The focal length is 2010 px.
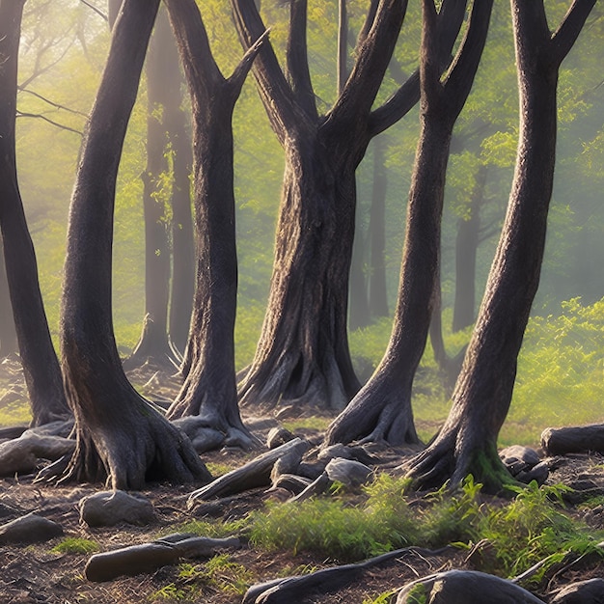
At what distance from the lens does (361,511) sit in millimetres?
13211

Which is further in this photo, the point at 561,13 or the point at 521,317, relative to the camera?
the point at 561,13

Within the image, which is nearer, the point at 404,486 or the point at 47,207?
the point at 404,486

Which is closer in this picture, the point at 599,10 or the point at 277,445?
the point at 277,445

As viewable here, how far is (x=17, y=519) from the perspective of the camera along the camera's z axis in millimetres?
13906

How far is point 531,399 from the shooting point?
4150 centimetres

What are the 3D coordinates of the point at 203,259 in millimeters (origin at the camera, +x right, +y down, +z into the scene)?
(-1220, -530, 24781)

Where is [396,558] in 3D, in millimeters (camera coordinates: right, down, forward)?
(568, 1548, 12133)

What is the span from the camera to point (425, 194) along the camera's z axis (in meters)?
22.5

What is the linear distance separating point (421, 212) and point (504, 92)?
93.1ft

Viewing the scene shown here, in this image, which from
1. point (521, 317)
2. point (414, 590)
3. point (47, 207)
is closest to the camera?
point (414, 590)

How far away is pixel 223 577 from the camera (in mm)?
11992

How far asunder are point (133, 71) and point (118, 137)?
64 centimetres

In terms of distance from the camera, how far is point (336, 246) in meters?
29.8

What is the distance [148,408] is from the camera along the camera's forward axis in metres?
18.2

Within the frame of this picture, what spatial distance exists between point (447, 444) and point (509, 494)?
81cm

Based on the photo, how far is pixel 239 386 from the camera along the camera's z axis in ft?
98.7

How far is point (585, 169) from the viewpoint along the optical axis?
203 feet

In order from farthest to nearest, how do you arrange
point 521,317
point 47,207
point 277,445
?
point 47,207, point 277,445, point 521,317

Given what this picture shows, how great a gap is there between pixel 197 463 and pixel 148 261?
30.6 meters

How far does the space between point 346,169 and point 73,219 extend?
12.1 metres

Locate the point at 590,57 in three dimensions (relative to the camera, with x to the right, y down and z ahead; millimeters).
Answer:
(7783, -6588, 54094)

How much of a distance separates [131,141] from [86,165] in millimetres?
37834
